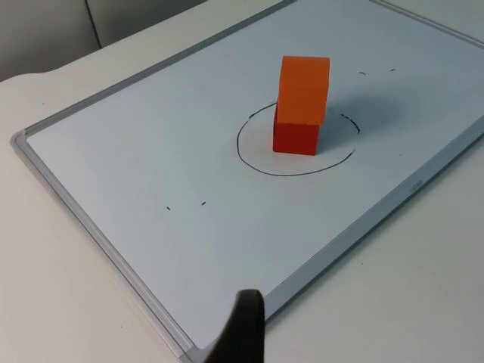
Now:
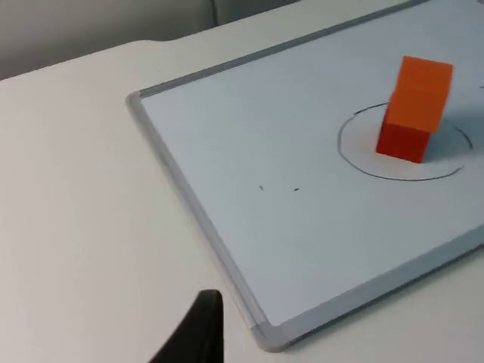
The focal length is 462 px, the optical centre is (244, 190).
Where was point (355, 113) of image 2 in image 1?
[249, 117]
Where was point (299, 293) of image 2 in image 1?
[220, 306]
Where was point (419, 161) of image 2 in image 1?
[313, 153]
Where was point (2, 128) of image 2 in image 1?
out of view
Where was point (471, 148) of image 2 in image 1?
[359, 132]
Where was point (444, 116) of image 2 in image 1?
[328, 107]
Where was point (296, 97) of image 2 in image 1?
[189, 110]
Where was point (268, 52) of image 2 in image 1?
[155, 68]
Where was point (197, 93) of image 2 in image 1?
[88, 121]
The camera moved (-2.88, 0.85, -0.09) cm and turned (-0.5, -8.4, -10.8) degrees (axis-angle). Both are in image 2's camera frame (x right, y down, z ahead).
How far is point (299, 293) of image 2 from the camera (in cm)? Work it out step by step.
Match in image 1: (220, 306)
Lens distortion: small
Corrected for the turn = (220, 306) rotated by (0.5, 8.4, 10.8) degrees = (267, 302)
Parallax in x = 267 - 299 = -32 px
Pixels from centre = 267 - 244 = 23 px
Depth = (focal length × move right - pixels from centre × move ahead) / parallax = (462 × (-2.88) - 23 × (-0.09)) / (-32) = (-1330.56 - (-2.07)) / (-32) = -1328.49 / (-32) = 41.5 cm
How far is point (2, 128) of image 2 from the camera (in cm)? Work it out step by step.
Match in image 1: out of view, so can't triangulate
Depth by eye ≈ 60.8 cm
